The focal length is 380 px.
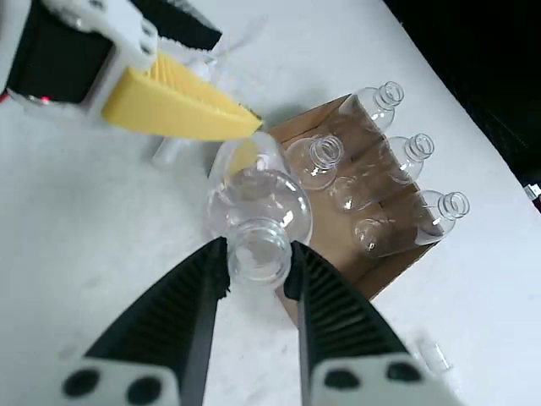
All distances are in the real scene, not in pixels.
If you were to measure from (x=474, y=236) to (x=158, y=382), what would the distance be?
42.2cm

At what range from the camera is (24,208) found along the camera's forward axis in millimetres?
279

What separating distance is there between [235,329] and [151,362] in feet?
0.762

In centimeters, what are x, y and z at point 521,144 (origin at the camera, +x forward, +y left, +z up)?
(63.0, -40.1, 9.7)

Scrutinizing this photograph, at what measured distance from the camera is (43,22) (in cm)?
9.8

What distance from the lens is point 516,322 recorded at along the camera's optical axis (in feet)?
1.326

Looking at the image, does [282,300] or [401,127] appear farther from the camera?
[401,127]

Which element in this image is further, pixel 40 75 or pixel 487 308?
pixel 487 308

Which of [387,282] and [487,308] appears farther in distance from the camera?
[487,308]

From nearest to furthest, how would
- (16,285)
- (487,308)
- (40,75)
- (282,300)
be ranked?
(40,75) < (16,285) < (282,300) < (487,308)

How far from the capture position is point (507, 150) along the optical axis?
0.663 meters

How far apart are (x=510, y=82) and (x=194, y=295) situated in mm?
629

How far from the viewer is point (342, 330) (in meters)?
0.092

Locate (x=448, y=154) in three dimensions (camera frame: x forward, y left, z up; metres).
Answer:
(0.447, -0.199, 0.057)

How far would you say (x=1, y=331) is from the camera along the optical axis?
0.825ft

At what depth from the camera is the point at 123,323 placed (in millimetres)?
91

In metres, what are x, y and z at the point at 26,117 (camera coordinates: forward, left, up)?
(0.299, 0.197, 0.067)

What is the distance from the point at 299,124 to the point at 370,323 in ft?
0.920

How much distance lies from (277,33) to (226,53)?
6.9cm

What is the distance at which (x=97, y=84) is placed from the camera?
11.7 cm

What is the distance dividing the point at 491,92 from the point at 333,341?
0.649 m

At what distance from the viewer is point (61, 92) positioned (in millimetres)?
113

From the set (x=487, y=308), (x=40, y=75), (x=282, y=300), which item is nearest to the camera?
(x=40, y=75)
